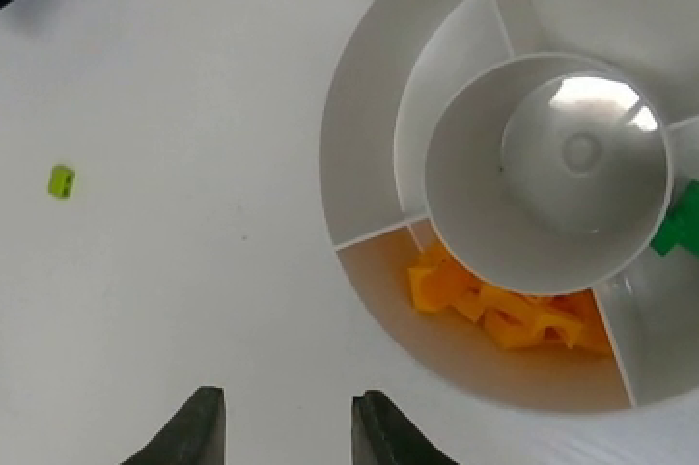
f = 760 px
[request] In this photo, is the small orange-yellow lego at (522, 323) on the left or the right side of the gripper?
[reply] right
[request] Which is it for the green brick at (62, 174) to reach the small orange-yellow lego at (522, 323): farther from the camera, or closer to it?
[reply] closer
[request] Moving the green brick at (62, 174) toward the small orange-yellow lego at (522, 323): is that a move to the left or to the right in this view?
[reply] right
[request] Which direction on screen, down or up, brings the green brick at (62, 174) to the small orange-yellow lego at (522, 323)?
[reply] down
